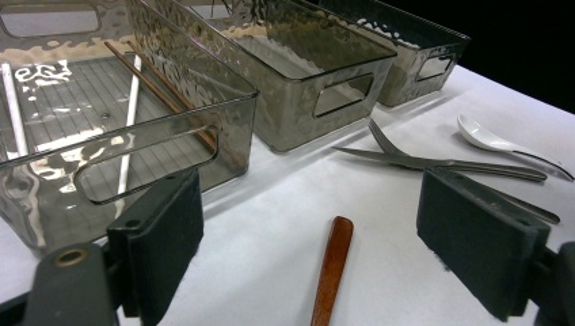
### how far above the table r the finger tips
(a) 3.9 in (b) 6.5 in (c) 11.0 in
a

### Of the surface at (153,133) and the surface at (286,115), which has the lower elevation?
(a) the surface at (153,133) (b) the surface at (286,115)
b

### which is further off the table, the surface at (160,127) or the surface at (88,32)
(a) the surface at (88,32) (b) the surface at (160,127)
b

